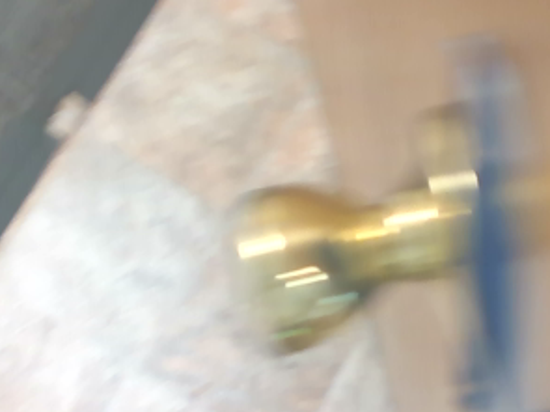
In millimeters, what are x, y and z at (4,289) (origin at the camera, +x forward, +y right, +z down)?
(1184, -280, 88)

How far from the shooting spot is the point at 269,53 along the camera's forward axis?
4.047 ft

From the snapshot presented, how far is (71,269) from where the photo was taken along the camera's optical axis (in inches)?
46.66

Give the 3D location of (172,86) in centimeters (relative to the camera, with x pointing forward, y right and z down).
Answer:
(122.9, -11.0, -12.9)

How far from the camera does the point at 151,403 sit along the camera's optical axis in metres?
1.143

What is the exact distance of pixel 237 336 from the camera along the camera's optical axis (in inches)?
45.46

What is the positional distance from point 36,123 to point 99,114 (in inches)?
2.74

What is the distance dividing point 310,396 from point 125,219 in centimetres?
27.0

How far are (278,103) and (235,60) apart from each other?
68 millimetres

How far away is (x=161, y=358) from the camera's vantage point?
1.154 meters

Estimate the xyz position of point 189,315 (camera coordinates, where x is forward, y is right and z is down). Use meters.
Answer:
(1.164, -0.088, 0.114)

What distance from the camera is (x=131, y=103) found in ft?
4.024

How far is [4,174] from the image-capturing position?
3.998 ft

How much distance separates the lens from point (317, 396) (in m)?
1.133

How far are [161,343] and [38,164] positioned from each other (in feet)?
0.778

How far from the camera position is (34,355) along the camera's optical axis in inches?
45.85
